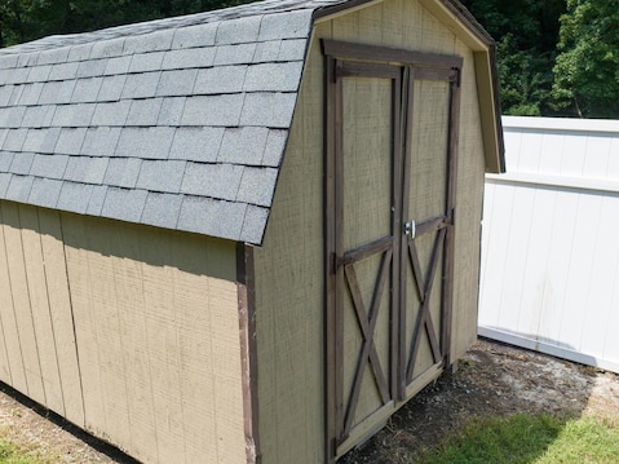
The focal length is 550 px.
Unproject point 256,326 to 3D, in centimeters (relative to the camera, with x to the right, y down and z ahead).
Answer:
(-24, 42, 242)

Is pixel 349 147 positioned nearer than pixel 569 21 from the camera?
Yes

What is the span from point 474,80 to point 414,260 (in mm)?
1523

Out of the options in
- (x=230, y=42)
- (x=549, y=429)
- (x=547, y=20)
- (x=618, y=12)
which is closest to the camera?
(x=230, y=42)

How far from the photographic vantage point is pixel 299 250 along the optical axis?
2.62 meters

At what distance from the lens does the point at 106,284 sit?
2.98 meters

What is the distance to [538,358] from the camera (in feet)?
16.8

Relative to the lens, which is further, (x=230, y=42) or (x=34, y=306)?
(x=34, y=306)

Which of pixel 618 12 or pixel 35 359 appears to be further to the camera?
pixel 618 12

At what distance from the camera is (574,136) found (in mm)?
4736

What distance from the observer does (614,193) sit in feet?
15.2

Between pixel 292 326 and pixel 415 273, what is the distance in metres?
1.36

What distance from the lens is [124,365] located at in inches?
119

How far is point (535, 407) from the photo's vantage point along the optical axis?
4.26 metres

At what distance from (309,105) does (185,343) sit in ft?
4.26

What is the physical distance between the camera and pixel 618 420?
4.12 m

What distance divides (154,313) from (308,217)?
3.09 ft

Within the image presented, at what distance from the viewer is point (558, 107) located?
22459mm

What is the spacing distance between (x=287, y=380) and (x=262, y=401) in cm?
18

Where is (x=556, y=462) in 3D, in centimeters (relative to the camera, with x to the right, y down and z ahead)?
(156, 146, 354)

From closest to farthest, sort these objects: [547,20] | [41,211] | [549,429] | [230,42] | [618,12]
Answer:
[230,42], [41,211], [549,429], [618,12], [547,20]

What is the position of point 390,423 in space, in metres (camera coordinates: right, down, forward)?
(0.57, 1.35, 3.90)

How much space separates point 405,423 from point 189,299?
212 centimetres
